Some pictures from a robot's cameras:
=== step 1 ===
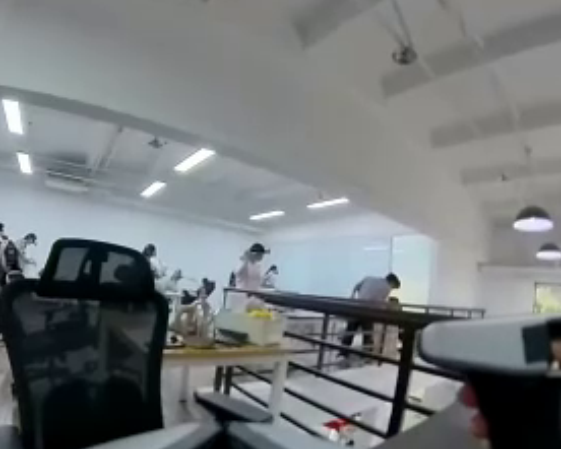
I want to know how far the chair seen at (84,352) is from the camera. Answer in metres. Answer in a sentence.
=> It's about 0.7 metres away.
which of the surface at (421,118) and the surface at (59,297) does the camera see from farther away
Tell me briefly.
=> Looks like the surface at (421,118).
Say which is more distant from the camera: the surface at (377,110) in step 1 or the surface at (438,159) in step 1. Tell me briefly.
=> The surface at (438,159) in step 1, I'd say.
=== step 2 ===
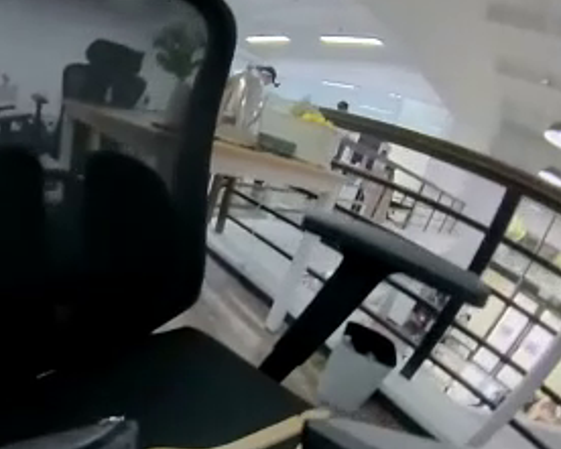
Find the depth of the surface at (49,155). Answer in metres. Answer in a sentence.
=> I'd say 0.3 metres.
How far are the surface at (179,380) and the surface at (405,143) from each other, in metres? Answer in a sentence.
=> I get 1.2 metres.
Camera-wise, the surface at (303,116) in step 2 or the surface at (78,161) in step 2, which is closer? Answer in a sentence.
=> I'd say the surface at (78,161) in step 2.
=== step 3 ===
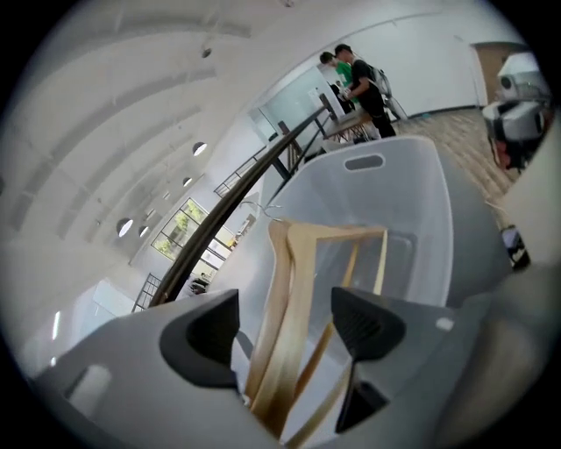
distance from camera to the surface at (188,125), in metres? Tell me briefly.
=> Close to 3.4 metres.
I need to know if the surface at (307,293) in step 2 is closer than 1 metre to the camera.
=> nope
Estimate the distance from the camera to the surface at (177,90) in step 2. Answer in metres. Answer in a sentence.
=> It's about 0.4 metres away.
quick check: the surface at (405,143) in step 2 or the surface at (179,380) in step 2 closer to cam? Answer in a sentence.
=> It looks like the surface at (179,380) in step 2 is nearer.
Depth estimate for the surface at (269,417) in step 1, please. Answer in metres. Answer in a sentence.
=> I'd say 0.7 metres.
